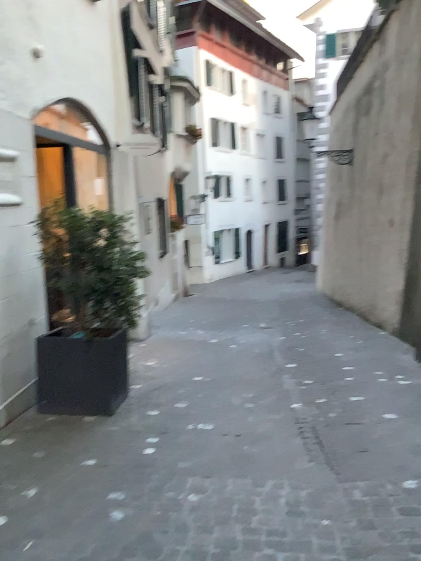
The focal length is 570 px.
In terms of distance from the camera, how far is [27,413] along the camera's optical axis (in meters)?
4.33

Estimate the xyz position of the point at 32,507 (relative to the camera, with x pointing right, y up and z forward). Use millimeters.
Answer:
(-898, -1144, 2801)

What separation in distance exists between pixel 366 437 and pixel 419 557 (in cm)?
145

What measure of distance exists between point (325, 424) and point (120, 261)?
1980mm

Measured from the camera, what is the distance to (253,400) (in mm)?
4711

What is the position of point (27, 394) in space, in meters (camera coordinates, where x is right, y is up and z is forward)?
(-1.46, -0.92, 4.45)

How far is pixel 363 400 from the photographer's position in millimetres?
4616

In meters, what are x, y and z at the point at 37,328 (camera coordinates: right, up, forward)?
(-1.44, -0.40, 4.67)

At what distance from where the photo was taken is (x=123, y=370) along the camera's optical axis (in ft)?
14.9

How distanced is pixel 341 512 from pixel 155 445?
4.48ft

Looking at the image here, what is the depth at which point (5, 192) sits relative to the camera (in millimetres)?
4226

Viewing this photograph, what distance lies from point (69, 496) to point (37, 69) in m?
3.55

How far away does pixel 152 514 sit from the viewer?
275cm

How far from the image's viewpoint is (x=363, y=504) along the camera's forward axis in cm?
288

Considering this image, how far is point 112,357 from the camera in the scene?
4.42m

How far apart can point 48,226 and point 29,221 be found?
25 cm

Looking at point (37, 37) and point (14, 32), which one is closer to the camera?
point (14, 32)

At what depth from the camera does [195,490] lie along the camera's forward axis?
3.04 meters

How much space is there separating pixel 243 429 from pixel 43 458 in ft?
4.60

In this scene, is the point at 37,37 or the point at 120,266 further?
the point at 37,37
